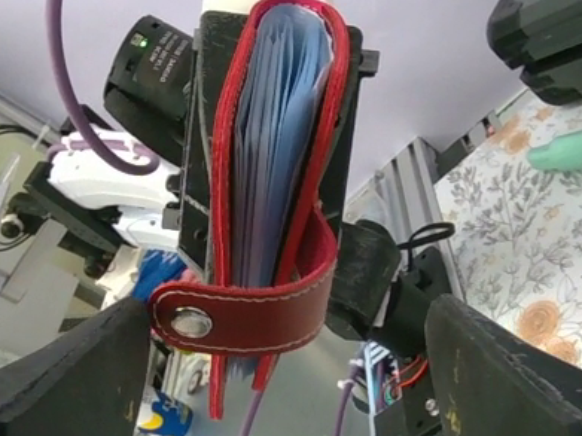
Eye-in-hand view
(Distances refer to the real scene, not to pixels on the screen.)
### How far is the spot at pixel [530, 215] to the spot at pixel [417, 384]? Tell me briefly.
I get 18.2 cm.

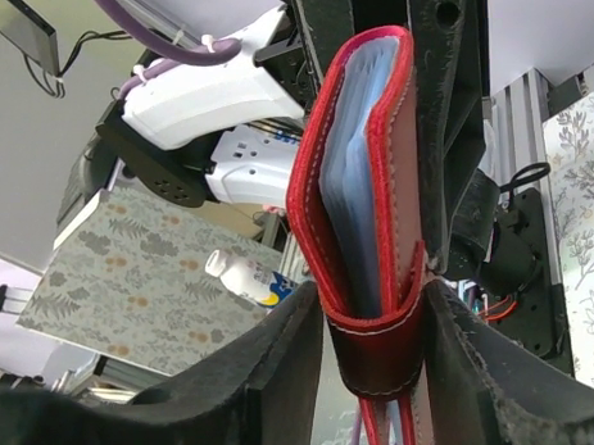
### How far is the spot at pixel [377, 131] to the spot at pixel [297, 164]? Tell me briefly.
I get 2.0 cm.

